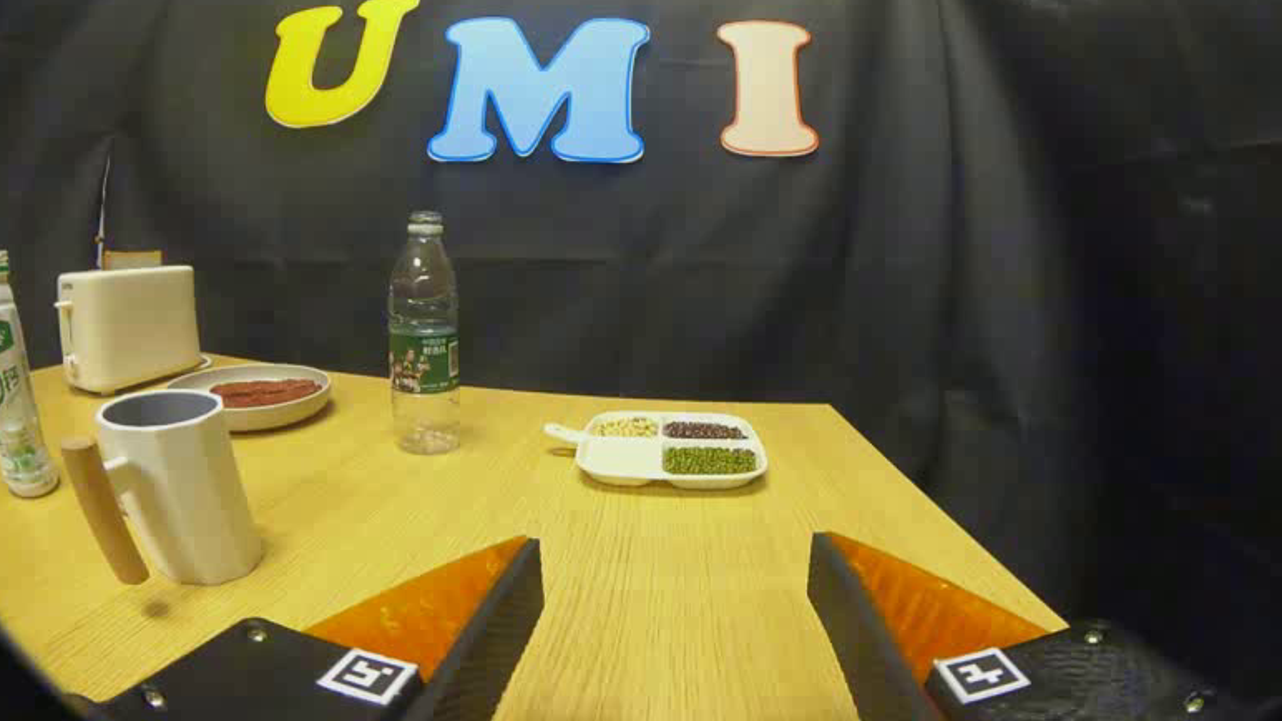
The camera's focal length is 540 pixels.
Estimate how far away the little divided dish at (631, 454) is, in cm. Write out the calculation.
Physical size ~ 14.3 cm
Edge pixels: (573, 447), (764, 452)
Size in the image = sqrt((764 - 573)**2 + (452 - 447)**2) = 191 px
Depth = focal length * physical size / size in the image = 540 * 14.3 / 191 = 40.4 cm
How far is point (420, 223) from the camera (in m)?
0.405
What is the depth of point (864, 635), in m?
0.094
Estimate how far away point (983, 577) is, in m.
0.241
